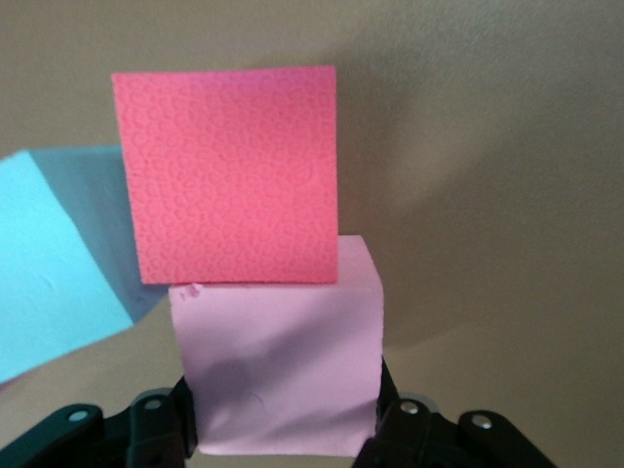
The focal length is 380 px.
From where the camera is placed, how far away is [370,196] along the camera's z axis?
0.16 metres

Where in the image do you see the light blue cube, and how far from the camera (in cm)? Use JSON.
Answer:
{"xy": [50, 263], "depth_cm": 11.4}

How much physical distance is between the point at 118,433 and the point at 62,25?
0.506 ft

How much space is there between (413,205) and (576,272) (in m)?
0.08

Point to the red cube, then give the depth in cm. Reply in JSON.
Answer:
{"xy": [228, 175], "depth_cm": 10.4}

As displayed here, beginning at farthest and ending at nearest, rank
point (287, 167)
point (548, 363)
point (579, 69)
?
point (548, 363), point (579, 69), point (287, 167)

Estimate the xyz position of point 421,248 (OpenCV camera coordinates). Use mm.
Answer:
(48, 4, 169)

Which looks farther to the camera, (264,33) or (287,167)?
(264,33)

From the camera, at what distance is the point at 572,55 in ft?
0.48

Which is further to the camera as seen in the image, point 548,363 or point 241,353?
point 548,363

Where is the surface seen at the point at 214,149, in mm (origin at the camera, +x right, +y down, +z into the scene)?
(-27, -24, 103)

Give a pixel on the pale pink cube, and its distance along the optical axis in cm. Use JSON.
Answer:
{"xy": [283, 375], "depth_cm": 12.1}

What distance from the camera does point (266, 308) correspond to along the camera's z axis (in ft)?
0.38

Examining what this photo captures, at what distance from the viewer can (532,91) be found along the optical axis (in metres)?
0.15

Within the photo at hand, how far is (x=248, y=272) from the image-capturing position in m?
0.11

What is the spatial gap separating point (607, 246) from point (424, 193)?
0.280 feet

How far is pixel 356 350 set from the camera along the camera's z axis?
118mm

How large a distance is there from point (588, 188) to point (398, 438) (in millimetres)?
136

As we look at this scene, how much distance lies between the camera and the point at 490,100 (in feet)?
0.50

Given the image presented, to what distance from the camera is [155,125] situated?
0.10 m
